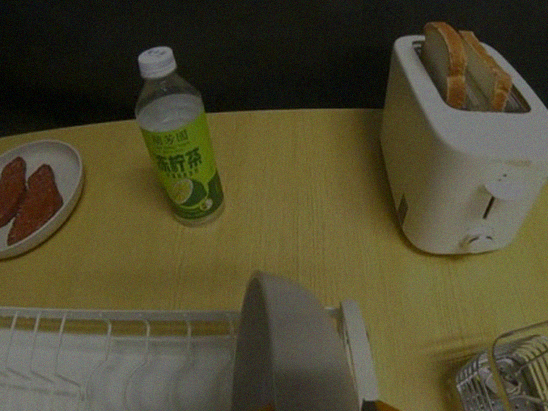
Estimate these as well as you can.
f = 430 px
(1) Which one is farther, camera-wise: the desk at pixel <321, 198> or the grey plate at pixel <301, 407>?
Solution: desk
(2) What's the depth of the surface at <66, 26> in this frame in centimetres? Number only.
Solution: 50.9
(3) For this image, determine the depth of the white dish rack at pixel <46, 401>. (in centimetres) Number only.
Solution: 30.0
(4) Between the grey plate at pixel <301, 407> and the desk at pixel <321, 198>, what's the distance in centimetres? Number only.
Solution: 38.2
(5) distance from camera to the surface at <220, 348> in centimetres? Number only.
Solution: 33.7
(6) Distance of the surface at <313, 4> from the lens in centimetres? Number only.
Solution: 52.2
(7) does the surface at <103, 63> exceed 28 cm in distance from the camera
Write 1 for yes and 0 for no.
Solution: 1
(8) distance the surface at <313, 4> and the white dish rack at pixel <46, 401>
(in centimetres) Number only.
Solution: 60.2
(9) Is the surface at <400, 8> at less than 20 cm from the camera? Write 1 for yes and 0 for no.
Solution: 0
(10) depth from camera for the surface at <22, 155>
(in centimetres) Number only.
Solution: 54.6
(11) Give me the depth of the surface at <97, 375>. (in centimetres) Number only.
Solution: 31.9
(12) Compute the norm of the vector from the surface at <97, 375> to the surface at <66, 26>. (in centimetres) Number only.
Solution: 51.4
